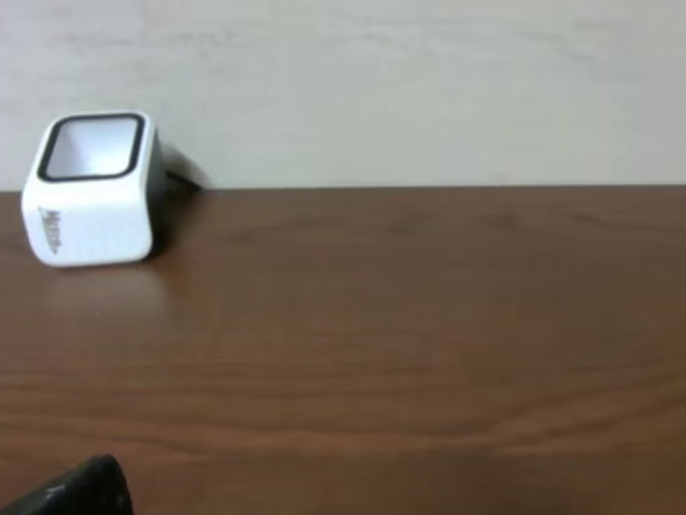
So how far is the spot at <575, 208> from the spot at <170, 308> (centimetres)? ~35.7 centimeters
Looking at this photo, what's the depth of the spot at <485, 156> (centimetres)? ~59.2 centimeters
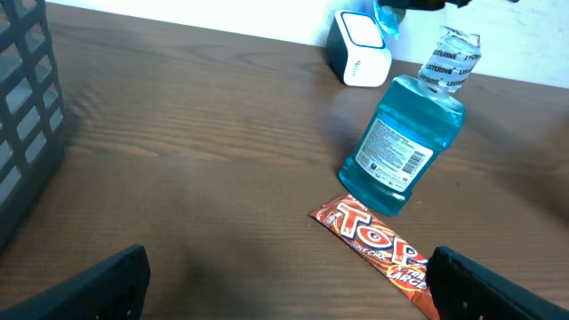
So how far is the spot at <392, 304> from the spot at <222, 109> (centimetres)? ~29.2 centimeters
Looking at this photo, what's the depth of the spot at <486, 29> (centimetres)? ~63.1 centimeters
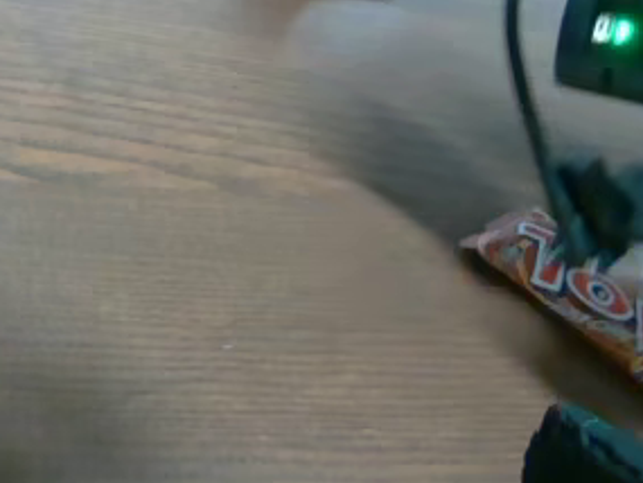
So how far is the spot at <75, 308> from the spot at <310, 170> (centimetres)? ~14.8 centimeters
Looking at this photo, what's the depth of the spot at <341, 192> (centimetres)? ~36.8 centimeters
